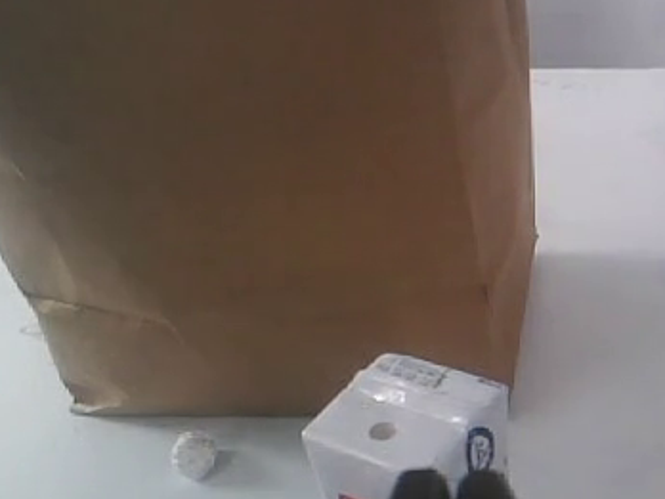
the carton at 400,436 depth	10.1 in
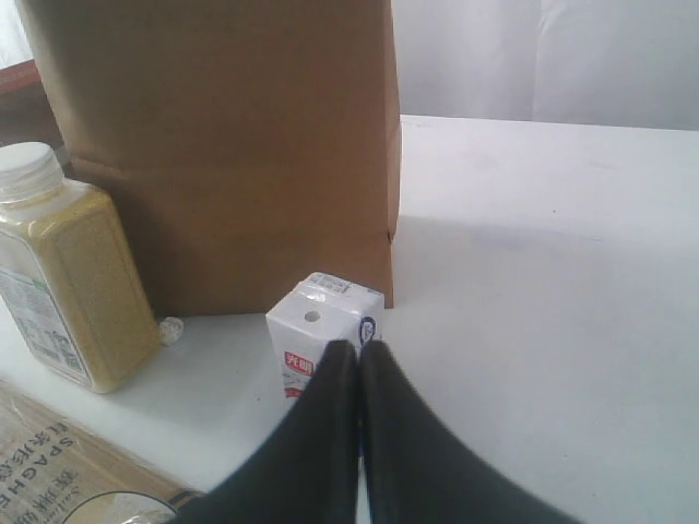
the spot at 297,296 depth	11.2 in
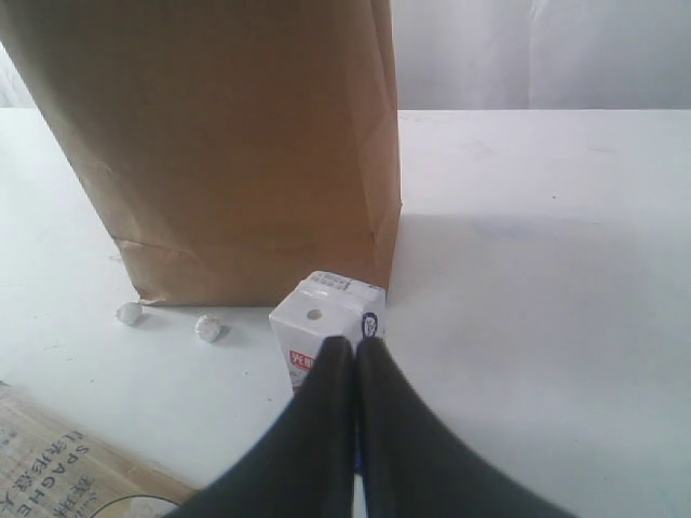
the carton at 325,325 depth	10.2 in
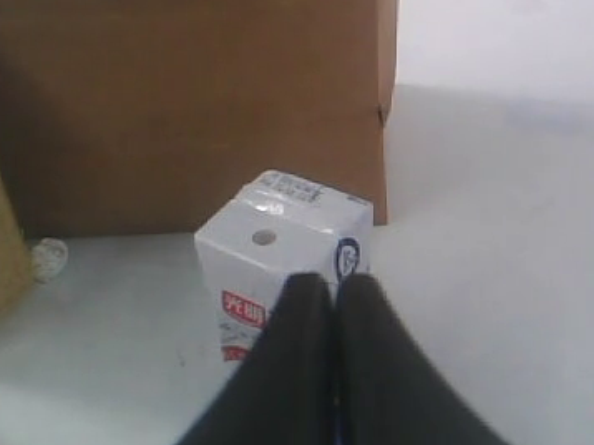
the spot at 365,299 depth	4.3 in
